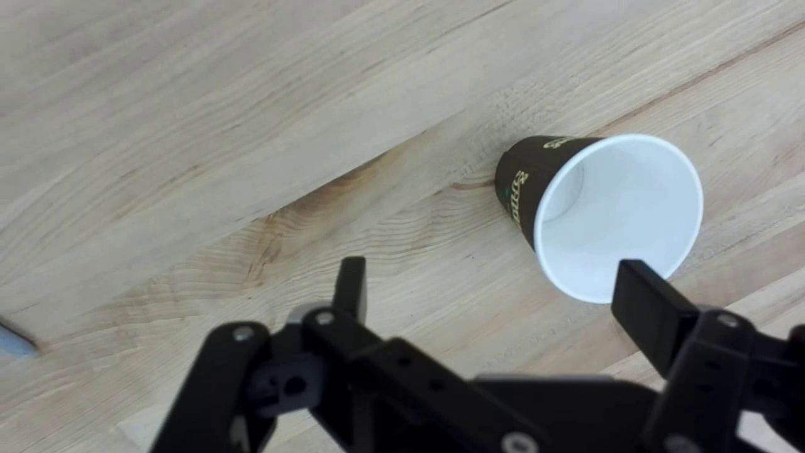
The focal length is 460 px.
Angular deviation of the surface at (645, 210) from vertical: 1°
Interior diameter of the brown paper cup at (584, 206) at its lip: 8.2 centimetres
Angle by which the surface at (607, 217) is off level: 87°
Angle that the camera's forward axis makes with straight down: 20°
